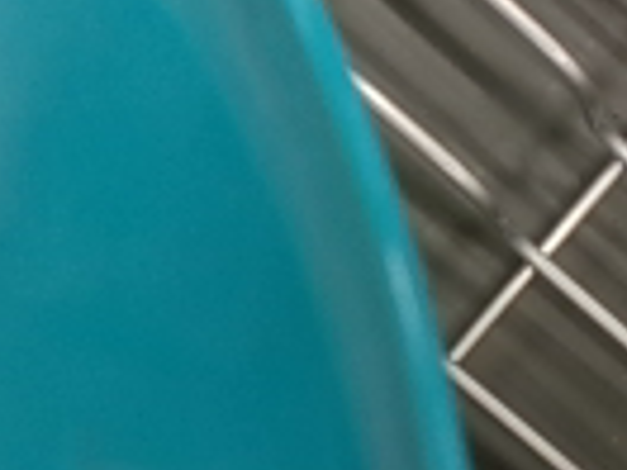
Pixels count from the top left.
Input: How far is the point at (586, 220) from me, looking through this camera?
Output: Approximately 33.3 centimetres.
Input: How far into the scene is the point at (543, 35), counting from the camera?
Output: 32.9 centimetres or so.
Input: Work out how far the point at (543, 35) is from the point at (586, 220).
Output: About 4.4 centimetres, straight-line.
Input: Estimate depth: the point at (600, 78).
Output: It's about 33.1 centimetres away.
Input: How long would a straight line from the point at (482, 434) to the point at (577, 54) be?
Output: ~9.0 centimetres
